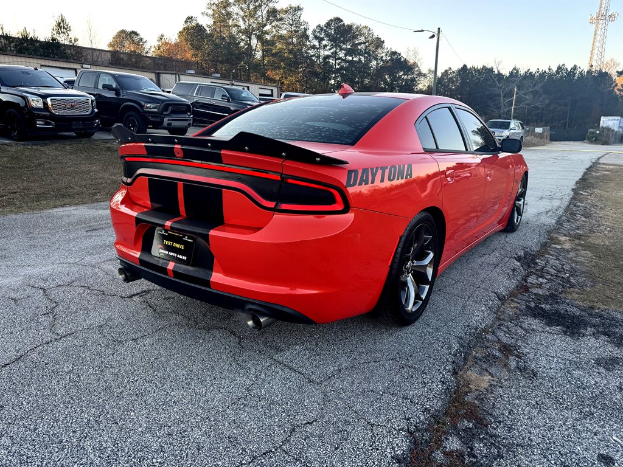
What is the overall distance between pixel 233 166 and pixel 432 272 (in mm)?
1685

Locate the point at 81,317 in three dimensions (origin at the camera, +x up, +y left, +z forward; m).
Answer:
(-0.57, 1.54, 2.92)

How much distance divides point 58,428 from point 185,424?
549 millimetres

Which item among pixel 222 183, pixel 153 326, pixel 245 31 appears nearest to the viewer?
pixel 222 183

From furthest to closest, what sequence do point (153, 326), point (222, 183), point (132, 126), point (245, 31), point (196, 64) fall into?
1. point (245, 31)
2. point (196, 64)
3. point (132, 126)
4. point (153, 326)
5. point (222, 183)

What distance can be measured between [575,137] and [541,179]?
56.7m

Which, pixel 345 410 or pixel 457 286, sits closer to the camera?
pixel 345 410

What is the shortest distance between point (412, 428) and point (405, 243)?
3.64ft

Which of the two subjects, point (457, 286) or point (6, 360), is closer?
point (6, 360)

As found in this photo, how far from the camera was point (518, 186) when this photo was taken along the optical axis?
5359mm

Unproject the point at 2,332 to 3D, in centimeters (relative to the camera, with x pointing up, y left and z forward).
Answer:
(-62, 192, 270)

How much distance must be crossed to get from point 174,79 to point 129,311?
33999 millimetres

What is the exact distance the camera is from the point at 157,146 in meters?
2.61

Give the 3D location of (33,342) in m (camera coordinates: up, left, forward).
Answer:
(-0.65, 1.67, 2.61)

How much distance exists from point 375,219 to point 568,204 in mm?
6827

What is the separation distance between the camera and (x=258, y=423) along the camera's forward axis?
2012 millimetres

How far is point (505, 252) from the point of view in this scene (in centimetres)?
478

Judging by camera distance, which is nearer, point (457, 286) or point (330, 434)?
point (330, 434)

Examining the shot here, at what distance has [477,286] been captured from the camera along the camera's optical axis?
380 cm

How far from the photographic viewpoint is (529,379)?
96.1 inches

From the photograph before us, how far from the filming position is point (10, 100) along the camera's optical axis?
10102 mm

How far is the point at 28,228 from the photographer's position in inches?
201

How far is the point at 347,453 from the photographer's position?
1854 mm
